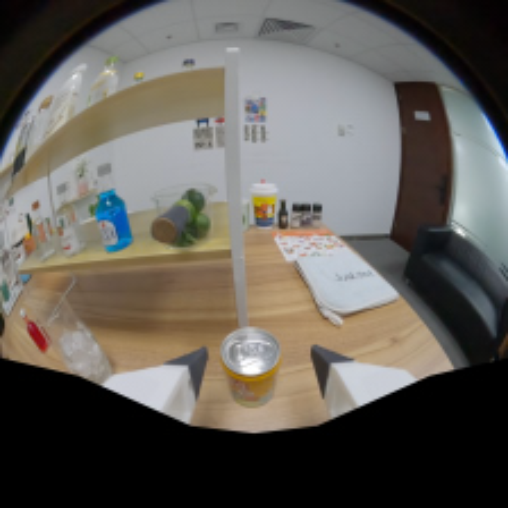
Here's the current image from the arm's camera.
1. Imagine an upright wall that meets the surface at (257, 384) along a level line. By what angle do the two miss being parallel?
2°.
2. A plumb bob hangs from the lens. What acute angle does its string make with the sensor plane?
28°.
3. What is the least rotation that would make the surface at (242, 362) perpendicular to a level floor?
85°.
